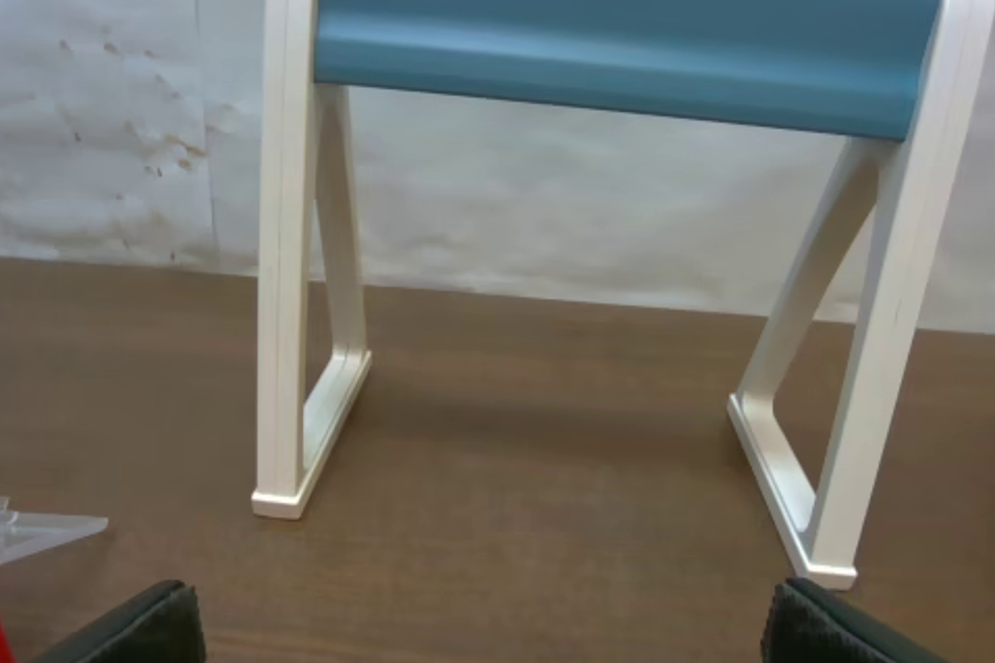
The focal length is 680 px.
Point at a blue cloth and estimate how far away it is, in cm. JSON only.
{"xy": [773, 63], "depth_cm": 27.9}
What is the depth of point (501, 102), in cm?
54.6
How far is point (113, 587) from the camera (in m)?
0.308
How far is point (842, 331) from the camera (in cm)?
61.7
